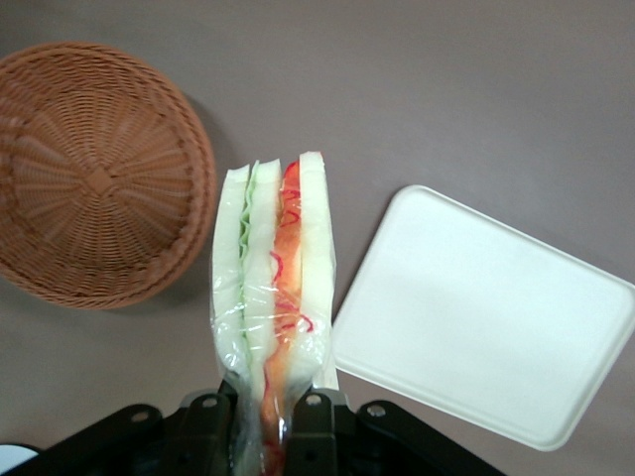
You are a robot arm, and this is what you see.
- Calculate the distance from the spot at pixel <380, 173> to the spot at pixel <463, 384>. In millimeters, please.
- ~315mm
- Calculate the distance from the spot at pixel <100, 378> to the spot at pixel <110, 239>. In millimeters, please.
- ~198mm
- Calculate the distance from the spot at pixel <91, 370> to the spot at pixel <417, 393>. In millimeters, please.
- ~447mm
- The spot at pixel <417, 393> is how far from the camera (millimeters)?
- 535mm.
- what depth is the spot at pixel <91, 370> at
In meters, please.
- 0.518m, roughly.
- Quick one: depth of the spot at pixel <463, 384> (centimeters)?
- Depth: 53.5cm.
